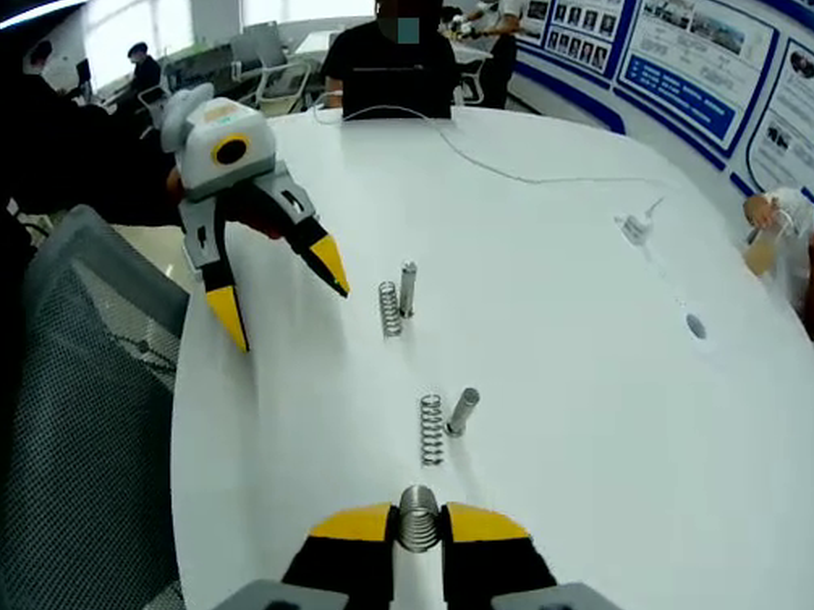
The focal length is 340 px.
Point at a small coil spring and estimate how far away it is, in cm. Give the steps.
Pixel: (431, 405)
Opposite edges: (431, 393), (433, 465)
Size in pixels = sqrt((433 - 431)^2 + (465 - 393)^2) = 72 px
True size: about 5.6 cm
Depth = focal length * true size / size in pixels = 340 * 5.6 / 72 = 26.4 cm
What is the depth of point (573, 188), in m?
0.487
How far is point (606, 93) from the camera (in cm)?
189.7
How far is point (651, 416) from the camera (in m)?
0.270
